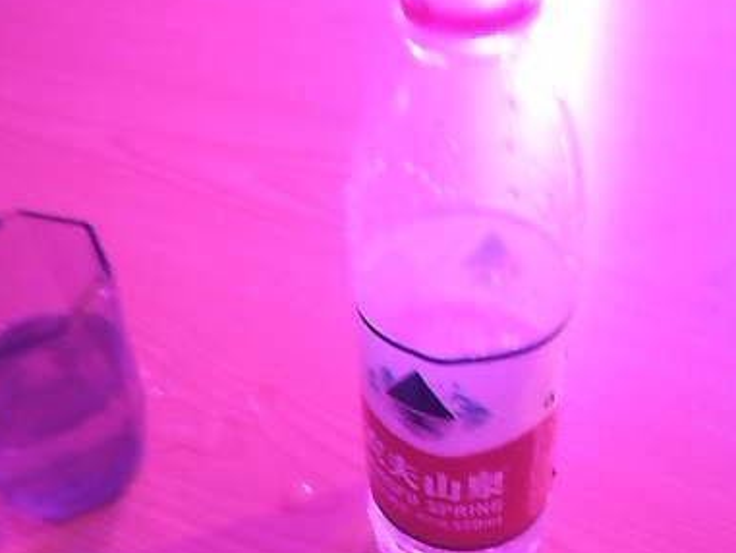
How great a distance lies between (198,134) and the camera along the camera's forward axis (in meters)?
0.560

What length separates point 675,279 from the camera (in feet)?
1.460

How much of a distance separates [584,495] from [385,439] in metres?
0.119

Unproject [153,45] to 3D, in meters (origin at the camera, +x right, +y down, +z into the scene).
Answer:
(-0.164, -0.177, 0.658)

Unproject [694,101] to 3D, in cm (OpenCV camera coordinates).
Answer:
(20.3, -11.0, 56.6)

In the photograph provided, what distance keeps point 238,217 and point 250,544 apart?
0.207m

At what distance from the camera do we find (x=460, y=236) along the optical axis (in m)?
0.217

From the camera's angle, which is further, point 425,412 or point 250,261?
point 250,261

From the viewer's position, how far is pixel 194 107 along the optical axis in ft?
1.920

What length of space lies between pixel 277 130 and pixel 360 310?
334mm

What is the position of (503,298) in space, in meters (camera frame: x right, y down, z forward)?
(0.034, 0.006, 0.227)

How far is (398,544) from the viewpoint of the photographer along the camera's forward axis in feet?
1.015

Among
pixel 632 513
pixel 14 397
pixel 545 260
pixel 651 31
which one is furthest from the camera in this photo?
pixel 651 31

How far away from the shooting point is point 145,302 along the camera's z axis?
1.452 feet

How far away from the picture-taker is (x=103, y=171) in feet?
1.749

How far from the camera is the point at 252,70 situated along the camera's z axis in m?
0.622

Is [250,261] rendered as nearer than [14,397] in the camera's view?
No

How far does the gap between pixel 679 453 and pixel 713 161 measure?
21.4 cm

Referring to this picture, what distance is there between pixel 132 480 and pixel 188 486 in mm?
24

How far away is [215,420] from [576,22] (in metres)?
0.427

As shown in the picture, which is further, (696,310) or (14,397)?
(696,310)

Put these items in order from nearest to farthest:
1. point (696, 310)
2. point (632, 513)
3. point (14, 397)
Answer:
point (14, 397) < point (632, 513) < point (696, 310)

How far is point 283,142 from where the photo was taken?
1.804 ft
